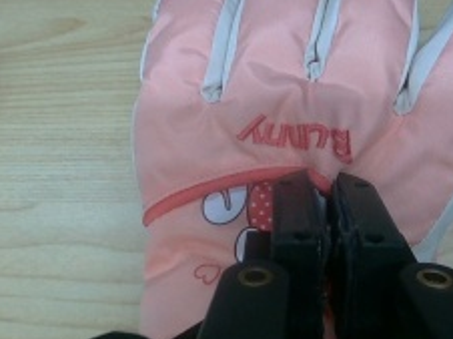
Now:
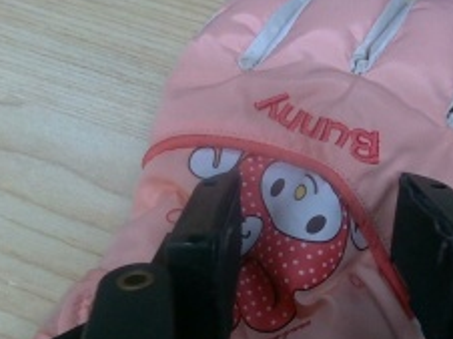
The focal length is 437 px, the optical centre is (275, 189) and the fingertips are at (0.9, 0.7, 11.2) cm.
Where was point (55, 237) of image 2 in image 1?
[93, 301]
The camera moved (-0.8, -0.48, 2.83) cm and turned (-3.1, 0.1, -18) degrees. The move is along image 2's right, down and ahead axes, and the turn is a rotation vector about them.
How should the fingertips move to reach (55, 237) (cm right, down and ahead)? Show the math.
Same point in image 1: (93, 301)
Lens distortion: small
Without the rotation = (93, 301) rotated by (3.1, -0.1, 18) degrees = (72, 216)
Parallax in y = 216 - 237 = -21 px
Pixels from centre = 216 - 189 = 27 px
Depth = (focal length · move down - pixels from centre · move ahead) / parallax = (437 · (-0.48) - 27 · 2.83) / (-21) = (-209.76 - 76.41) / (-21) = -286.17 / (-21) = 13.6 cm
Right of the camera = (x - centre x) · depth / focal length = (55 - 275) · 13.6 / 437 = -6.8 cm
Down from the camera = (y - centre y) · depth / focal length = (237 - 189) · 13.6 / 437 = 1.5 cm
Offset = (right, down, depth) - fingertips = (-6.8, 1.5, 13.6) - (0.9, 0.7, 11.2) = (-7.7, 0.8, 2.4) cm
Between the fingers? no
